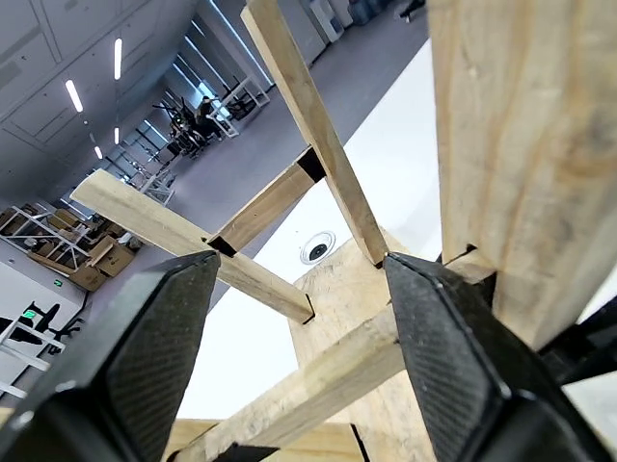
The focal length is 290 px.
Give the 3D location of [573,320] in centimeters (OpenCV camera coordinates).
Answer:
(7.5, 2.1, 8.3)

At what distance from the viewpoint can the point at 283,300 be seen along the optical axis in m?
0.280

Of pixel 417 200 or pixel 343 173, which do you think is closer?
pixel 343 173

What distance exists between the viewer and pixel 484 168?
0.074 m

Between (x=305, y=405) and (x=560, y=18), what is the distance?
0.362 ft

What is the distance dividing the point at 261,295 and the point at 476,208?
0.217 metres

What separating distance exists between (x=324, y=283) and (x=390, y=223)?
0.331 ft

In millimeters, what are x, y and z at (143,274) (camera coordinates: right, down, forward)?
(-41, 7, 72)

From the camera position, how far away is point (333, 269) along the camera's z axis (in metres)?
0.333

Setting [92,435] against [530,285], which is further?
[530,285]

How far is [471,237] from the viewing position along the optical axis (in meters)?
0.082

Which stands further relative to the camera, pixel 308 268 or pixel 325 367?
pixel 308 268

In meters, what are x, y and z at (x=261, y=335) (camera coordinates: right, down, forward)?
(-0.054, 0.103, 0.334)

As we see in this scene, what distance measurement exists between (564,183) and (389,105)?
53.7 cm

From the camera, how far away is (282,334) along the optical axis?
1.032 ft

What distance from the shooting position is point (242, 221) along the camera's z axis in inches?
9.00

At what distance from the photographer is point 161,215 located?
21.1 cm

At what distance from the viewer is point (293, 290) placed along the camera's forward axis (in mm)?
305

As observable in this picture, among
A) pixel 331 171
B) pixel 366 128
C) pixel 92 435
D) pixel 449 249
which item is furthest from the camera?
pixel 366 128

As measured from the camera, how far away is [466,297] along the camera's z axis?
6.2cm

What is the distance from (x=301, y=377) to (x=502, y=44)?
0.102m

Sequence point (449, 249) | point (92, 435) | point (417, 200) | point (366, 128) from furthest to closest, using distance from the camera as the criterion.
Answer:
point (366, 128) > point (417, 200) > point (449, 249) > point (92, 435)

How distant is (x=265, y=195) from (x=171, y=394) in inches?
6.77
